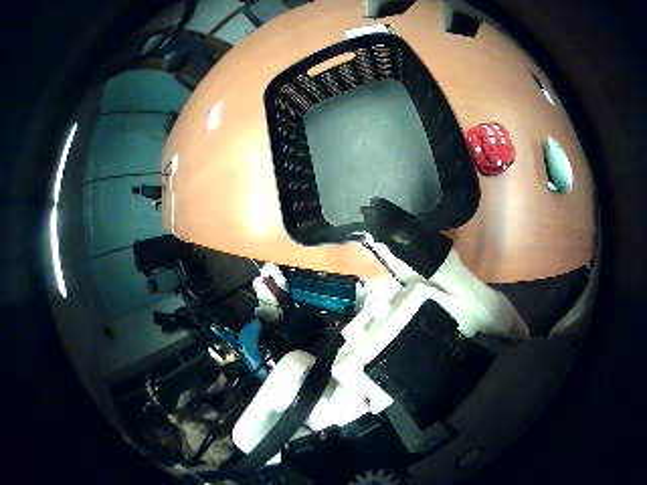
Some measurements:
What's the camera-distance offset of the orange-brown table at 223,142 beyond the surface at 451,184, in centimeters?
32.7
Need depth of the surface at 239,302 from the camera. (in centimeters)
224.0
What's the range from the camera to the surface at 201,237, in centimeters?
75.2
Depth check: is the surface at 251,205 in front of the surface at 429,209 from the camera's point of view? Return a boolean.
false
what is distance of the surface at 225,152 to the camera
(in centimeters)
52.0
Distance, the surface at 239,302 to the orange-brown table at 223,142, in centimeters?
246.9
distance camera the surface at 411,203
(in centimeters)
27.5
